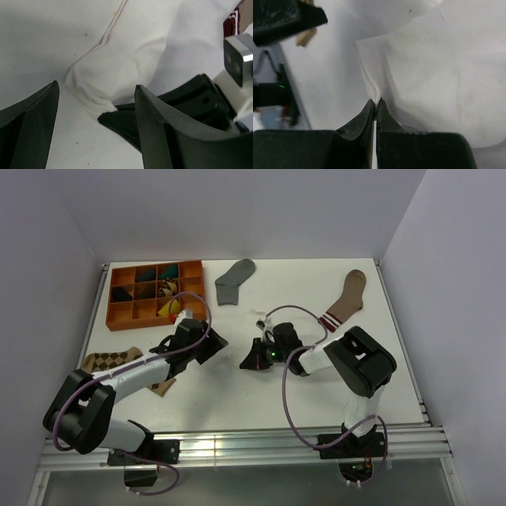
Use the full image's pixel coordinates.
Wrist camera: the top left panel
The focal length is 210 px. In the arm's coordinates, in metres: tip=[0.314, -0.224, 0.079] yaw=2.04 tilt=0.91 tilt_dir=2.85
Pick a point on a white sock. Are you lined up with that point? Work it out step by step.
White sock: pixel (146, 30)
Going straight down, the gripper lands at: (51, 66)
Offset right in the picture ≈ 0.133 m
Offset up in the picture ≈ 0.026 m
Picture right, in the arm's axes = (cos(yaw), sin(yaw)) = (cos(2.04), sin(2.04)) = (-0.452, 0.892)
Picture up, in the arm's axes = (-sin(yaw), cos(yaw)) = (-0.892, -0.452)
Move = offset right × picture right + offset up × picture up = 0.133 × (-0.452, 0.892) + 0.026 × (-0.892, -0.452) = (-0.083, 0.107) m
New position = tip + move = (0.314, -0.224) + (-0.083, 0.107) = (0.231, -0.117) m
Length of the move = √((-0.083)² + 0.107²) = 0.135 m
Lined up (within 0.02 m)? 0.135 ≥ 0.02, so no
